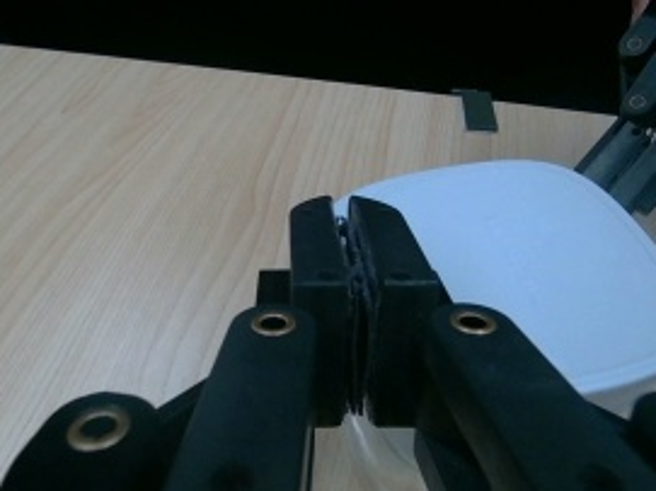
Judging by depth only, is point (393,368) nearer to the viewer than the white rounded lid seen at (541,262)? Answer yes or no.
Yes.
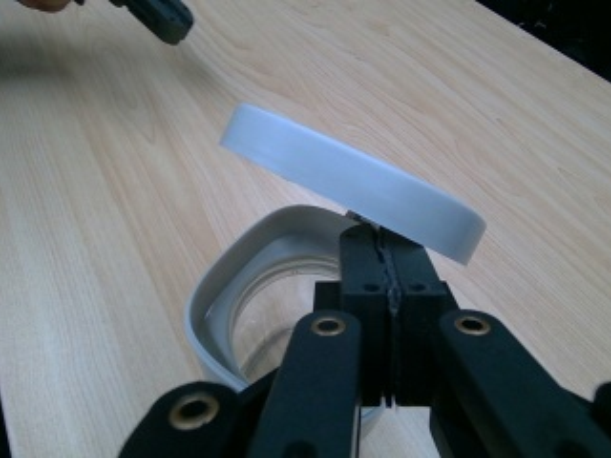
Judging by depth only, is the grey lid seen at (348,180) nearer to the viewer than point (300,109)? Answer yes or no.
Yes.
